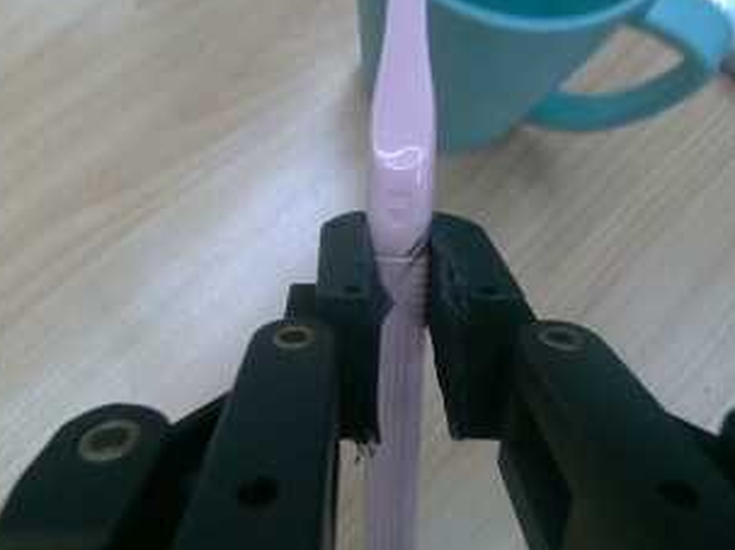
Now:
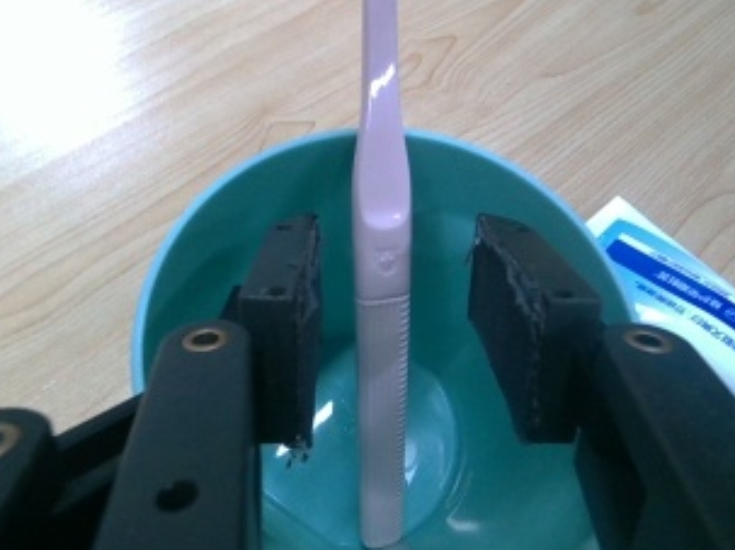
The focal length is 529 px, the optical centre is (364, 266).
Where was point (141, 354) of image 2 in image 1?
on the gripper
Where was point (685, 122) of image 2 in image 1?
out of view
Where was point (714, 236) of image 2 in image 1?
out of view
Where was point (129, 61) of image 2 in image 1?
out of view
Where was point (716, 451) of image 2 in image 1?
on the gripper
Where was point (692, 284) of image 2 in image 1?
out of view
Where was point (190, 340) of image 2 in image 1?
on the gripper
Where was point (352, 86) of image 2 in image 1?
out of view
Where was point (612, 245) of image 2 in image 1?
out of view
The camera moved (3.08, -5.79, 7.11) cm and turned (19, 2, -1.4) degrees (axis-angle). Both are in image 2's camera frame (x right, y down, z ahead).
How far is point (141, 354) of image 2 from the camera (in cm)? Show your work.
Match in image 1: it moves with the camera, so can't triangulate
Estimated depth ~ 7.5 cm
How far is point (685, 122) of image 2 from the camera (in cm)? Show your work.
Match in image 1: out of view, so can't triangulate
Estimated depth ~ 26.6 cm
